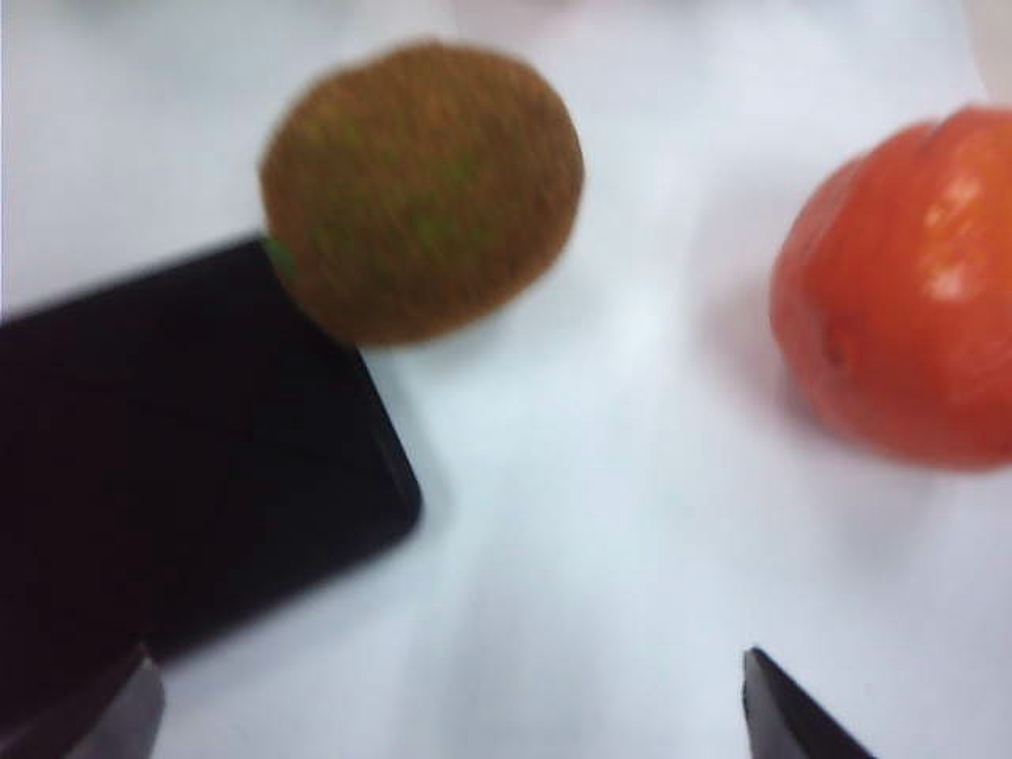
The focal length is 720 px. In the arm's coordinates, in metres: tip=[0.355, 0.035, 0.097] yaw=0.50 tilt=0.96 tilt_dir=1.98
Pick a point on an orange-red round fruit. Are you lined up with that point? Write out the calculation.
Orange-red round fruit: pixel (891, 299)
Where the gripper would land, going straight down: (435, 667)
Offset right in the picture ≈ 0.078 m
Offset up in the picture ≈ 0.064 m
Picture right, in the arm's axes = (cos(yaw), sin(yaw)) = (cos(0.50), sin(0.50)) = (0.878, 0.479)
Picture up, in the arm's axes = (-sin(yaw), cos(yaw)) = (-0.479, 0.878)
Move = offset right × picture right + offset up × picture up = 0.078 × (0.878, 0.479) + 0.064 × (-0.479, 0.878) = (0.038, 0.094) m
Target = tip + move = (0.355, 0.035) + (0.038, 0.094) = (0.393, 0.129) m
Length of the move = √(0.038² + 0.094²) = 0.101 m
Lined up (within 0.02 m)? 0.101 ≥ 0.02, so no
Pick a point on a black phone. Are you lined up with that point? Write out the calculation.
Black phone: pixel (201, 454)
Where the gripper would land, going straight down: (435, 667)
Offset right in the picture ≈ -0.052 m
Offset up in the picture ≈ 0.041 m
Picture right, in the arm's axes = (cos(yaw), sin(yaw)) = (cos(0.50), sin(0.50)) = (0.878, 0.479)
Picture up, in the arm's axes = (-sin(yaw), cos(yaw)) = (-0.479, 0.878)
Move = offset right × picture right + offset up × picture up = -0.052 × (0.878, 0.479) + 0.041 × (-0.479, 0.878) = (-0.065, 0.011) m
Target = tip + move = (0.355, 0.035) + (-0.065, 0.011) = (0.290, 0.046) m
Length of the move = √((-0.065)² + 0.011²) = 0.066 m
Lined up (within 0.02 m)? 0.066 ≥ 0.02, so no
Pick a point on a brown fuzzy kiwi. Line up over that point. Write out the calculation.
Brown fuzzy kiwi: pixel (422, 173)
Where the gripper would land, going straight down: (435, 667)
Offset right in the picture ≈ -0.008 m
Offset up in the picture ≈ 0.081 m
Picture right, in the arm's axes = (cos(yaw), sin(yaw)) = (cos(0.50), sin(0.50)) = (0.878, 0.479)
Picture up, in the arm's axes = (-sin(yaw), cos(yaw)) = (-0.479, 0.878)
Move = offset right × picture right + offset up × picture up = -0.008 × (0.878, 0.479) + 0.081 × (-0.479, 0.878) = (-0.046, 0.067) m
Target = tip + move = (0.355, 0.035) + (-0.046, 0.067) = (0.309, 0.102) m
Length of the move = √((-0.046)² + 0.067²) = 0.081 m
Lined up before the move (within 0.02 m)? 0.081 ≥ 0.02, so no
